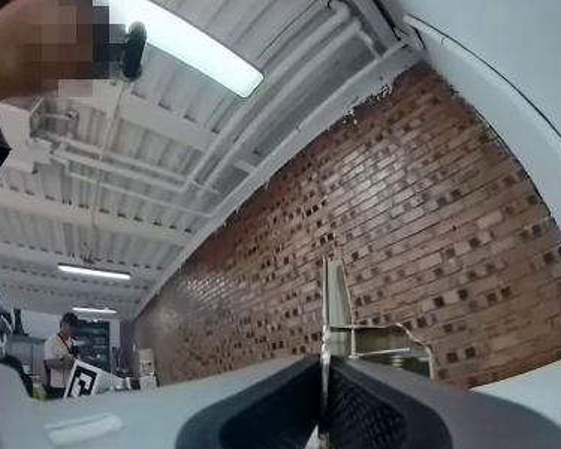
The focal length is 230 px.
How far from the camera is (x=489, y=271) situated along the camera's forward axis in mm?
641

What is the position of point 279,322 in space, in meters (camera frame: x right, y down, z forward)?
(-0.024, 0.665, 1.467)

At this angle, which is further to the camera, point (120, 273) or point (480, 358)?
point (120, 273)

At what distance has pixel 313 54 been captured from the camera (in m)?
1.304

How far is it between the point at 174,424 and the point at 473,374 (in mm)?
1067

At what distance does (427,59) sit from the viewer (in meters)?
1.049

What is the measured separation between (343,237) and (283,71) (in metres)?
1.143

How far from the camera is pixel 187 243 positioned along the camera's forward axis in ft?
11.390

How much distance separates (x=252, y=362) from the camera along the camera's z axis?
5.204 feet

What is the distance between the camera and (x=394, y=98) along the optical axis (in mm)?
1216

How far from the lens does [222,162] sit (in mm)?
1988

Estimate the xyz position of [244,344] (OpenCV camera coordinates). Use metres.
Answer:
(-0.317, 0.964, 1.704)

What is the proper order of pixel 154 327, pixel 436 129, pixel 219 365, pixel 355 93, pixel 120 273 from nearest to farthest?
pixel 436 129 → pixel 355 93 → pixel 219 365 → pixel 120 273 → pixel 154 327

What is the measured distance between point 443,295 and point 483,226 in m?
0.341

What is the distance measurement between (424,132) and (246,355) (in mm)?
1975

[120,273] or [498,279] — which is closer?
[498,279]

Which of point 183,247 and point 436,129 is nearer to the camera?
point 436,129

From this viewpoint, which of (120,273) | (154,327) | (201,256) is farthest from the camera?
(154,327)

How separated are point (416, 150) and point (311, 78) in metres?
1.177

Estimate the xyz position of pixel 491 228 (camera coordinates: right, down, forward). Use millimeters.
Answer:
(842, -1, 673)

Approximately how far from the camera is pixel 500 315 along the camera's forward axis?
56.6cm

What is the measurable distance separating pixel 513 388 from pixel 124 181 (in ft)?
10.879

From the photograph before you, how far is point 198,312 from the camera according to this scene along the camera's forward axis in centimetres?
251.2
